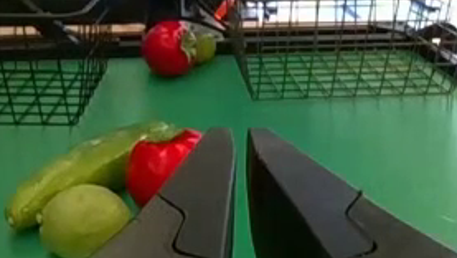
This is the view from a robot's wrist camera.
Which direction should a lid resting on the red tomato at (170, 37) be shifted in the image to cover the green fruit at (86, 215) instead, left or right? left
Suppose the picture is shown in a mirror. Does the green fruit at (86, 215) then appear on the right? yes
